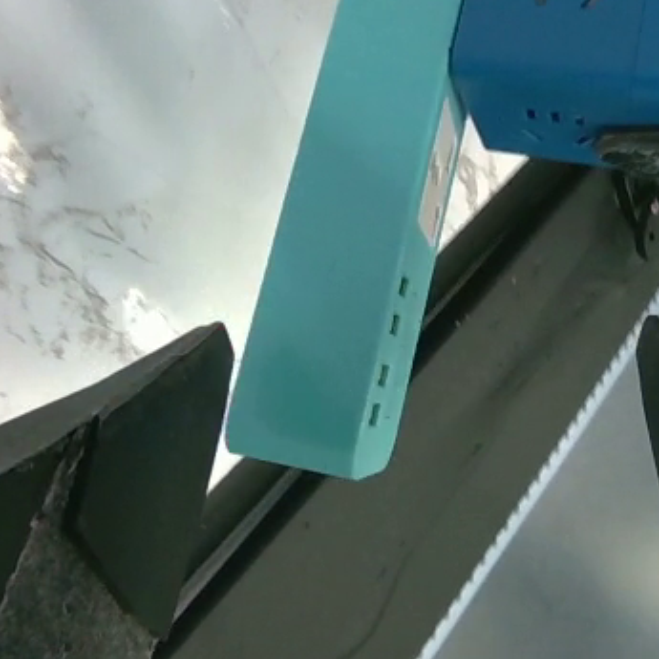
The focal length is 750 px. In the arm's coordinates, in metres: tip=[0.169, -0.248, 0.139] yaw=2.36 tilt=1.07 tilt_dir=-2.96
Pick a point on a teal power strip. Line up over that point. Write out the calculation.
Teal power strip: at (323, 377)
Going straight down, the gripper lands at: (349, 319)
Error right in the image ≈ -0.006 m
Error up in the image ≈ -0.013 m
Image right, in the arm's axes = (cos(yaw), sin(yaw)) = (cos(2.36), sin(2.36)) = (-0.710, 0.704)
Image up, in the arm's axes = (-sin(yaw), cos(yaw)) = (-0.704, -0.710)
Move = error right × image right + error up × image up = -0.006 × (-0.710, 0.704) + (-0.013) × (-0.704, -0.710) = (0.013, 0.005) m
Goal = tip + move = (0.169, -0.248) + (0.013, 0.005) = (0.182, -0.243) m
Length of the move = √(0.013² + 0.005²) = 0.014 m
Lined up before moving (within 0.02 m)? 0.014 < 0.02, so yes
